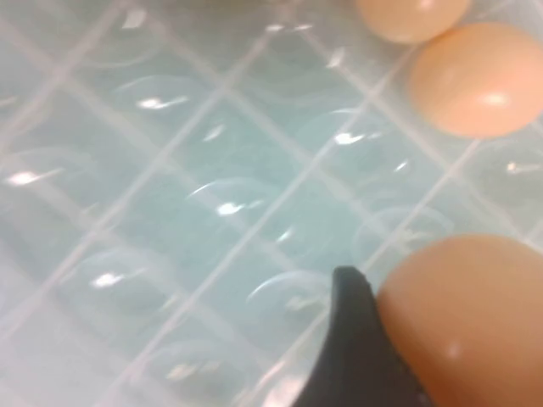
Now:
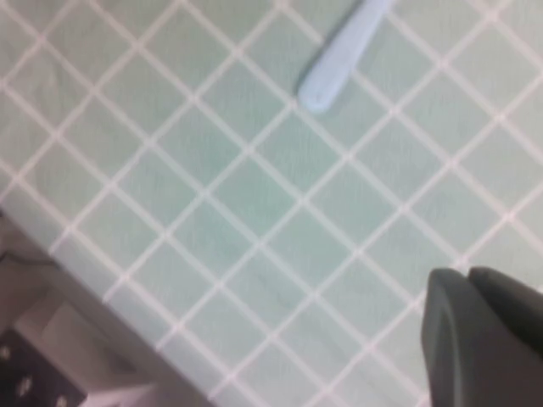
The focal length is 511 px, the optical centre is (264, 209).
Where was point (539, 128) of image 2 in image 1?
out of view
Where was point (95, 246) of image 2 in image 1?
out of view
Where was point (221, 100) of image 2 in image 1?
out of view
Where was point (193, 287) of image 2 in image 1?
out of view
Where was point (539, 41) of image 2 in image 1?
out of view
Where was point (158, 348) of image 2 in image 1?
out of view
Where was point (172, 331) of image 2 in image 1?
out of view
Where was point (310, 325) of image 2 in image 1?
out of view
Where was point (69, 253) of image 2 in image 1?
out of view
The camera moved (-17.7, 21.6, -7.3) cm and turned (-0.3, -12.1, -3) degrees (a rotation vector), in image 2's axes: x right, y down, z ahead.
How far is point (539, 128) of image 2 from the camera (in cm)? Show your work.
Match in image 1: out of view, so can't triangulate
Depth ≈ 30.7 cm
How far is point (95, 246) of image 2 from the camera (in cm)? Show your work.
Match in image 1: out of view, so can't triangulate
Depth ≈ 33.8 cm
